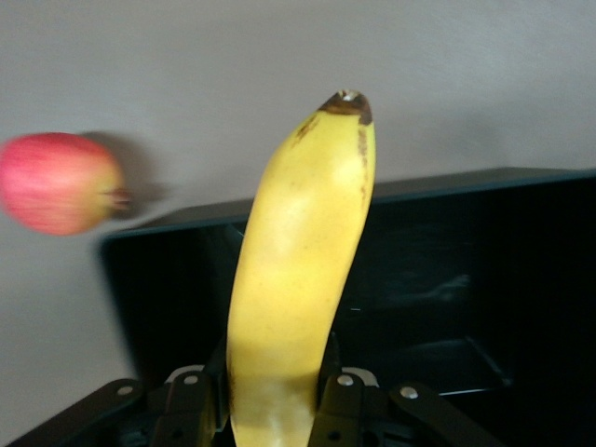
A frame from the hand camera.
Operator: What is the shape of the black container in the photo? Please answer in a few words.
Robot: Rectangular, with an open top
Operator: How far is pixel 206,117 to the banana at 298,279?
Robot: 8.7 in
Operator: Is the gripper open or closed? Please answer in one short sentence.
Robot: The gripper is closed around an object.
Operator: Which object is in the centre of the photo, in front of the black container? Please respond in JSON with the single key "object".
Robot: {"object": "banana"}
